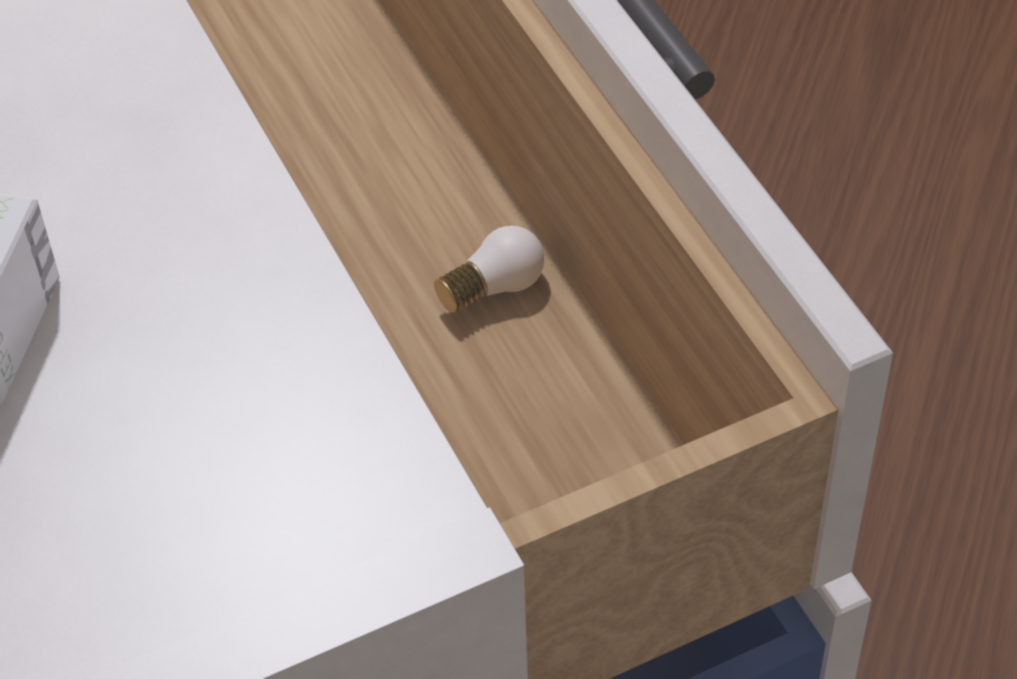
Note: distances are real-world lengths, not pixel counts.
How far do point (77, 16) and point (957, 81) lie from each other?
94.1 cm

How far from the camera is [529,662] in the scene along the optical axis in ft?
1.778

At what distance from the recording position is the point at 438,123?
0.696 meters

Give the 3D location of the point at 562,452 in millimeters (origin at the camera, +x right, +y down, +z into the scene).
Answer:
(15, 32, 613)

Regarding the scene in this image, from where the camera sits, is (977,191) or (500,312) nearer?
(500,312)

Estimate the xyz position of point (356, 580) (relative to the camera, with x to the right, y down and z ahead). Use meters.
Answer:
(-0.032, 0.051, 0.449)

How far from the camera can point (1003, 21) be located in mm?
1439

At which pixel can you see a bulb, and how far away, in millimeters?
(493,269), 636 millimeters

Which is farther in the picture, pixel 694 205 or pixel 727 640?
pixel 727 640

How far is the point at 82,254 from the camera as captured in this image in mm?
509

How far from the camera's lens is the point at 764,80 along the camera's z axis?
1.409 metres

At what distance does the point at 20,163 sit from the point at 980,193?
0.916 m

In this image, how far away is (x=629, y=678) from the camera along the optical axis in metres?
0.701

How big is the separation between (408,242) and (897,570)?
582mm

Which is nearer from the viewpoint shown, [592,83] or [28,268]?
[28,268]

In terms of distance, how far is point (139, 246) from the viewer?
20.09 inches

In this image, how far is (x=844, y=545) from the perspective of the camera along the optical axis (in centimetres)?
57.2

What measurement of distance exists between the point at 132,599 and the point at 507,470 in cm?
18.0
